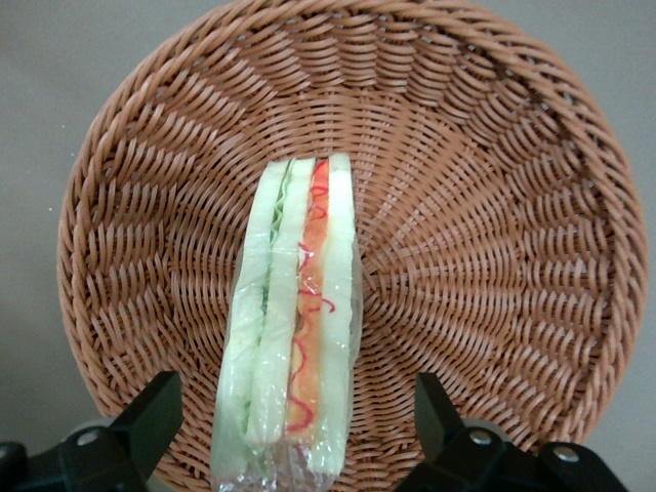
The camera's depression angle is 80°.
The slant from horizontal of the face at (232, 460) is 23°.
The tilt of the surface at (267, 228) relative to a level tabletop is 42°.
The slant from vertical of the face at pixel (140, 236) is 27°.
